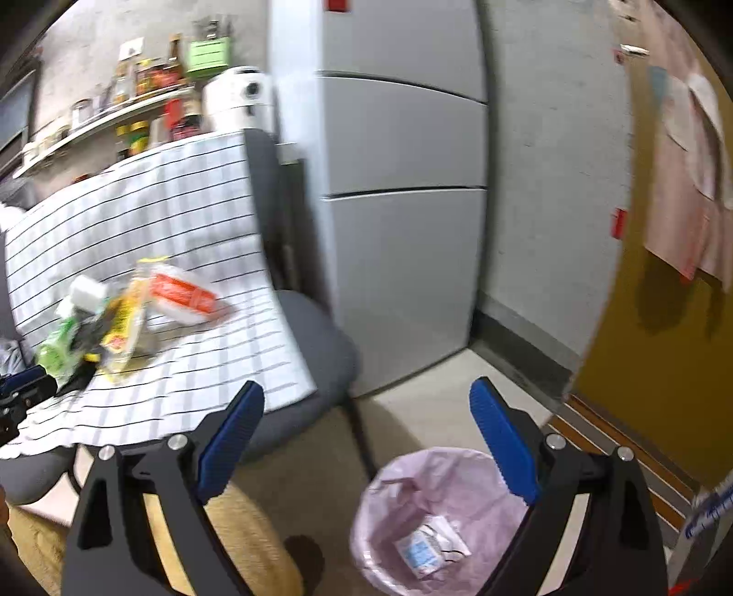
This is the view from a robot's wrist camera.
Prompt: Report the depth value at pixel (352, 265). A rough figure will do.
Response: 63 centimetres

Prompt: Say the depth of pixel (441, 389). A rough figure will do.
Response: 89 centimetres

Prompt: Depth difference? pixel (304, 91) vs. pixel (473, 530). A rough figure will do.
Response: 10 centimetres

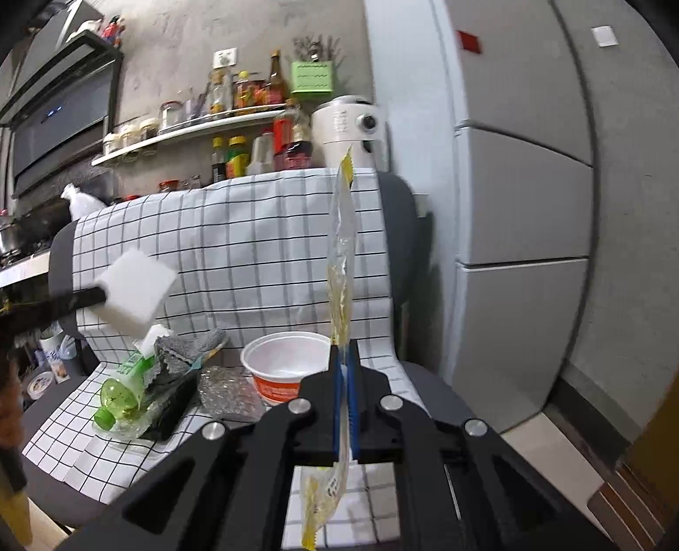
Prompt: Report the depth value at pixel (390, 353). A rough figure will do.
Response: 49 centimetres

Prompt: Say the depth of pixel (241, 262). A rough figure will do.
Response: 45 centimetres

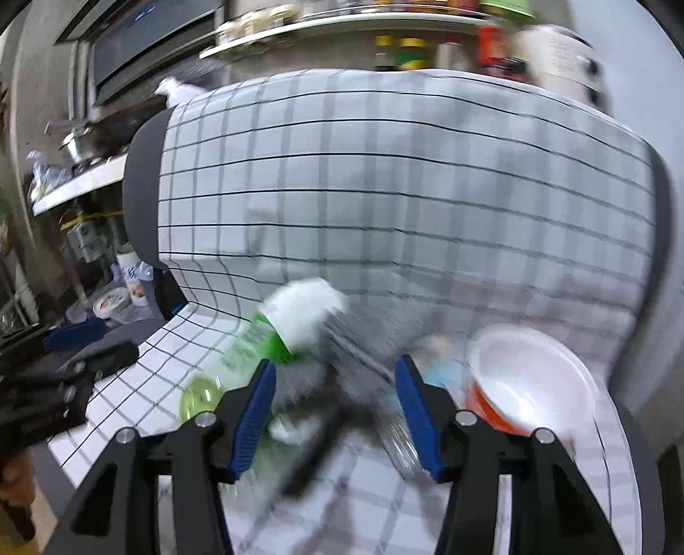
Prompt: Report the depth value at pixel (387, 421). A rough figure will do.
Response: 21 centimetres

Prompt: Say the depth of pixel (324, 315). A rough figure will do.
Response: 21 centimetres

